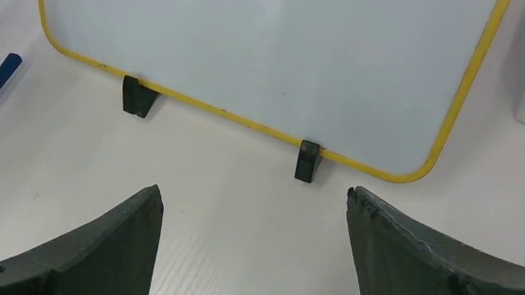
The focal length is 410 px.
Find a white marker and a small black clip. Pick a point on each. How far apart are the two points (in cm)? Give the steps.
White marker: at (12, 61), depth ≈ 37.7 cm
Small black clip: at (137, 95), depth ≈ 33.6 cm
Offset in the image plane ≈ 13.4 cm
Depth offset = 37.7 − 33.6 = 4.1 cm
Total distance = √(offset in the image plane² + depth offset²) = √(13.4² + 4.1²) = 14.0 cm
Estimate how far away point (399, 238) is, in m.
0.096
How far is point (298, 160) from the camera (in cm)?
29.1
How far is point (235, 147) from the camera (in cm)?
33.0
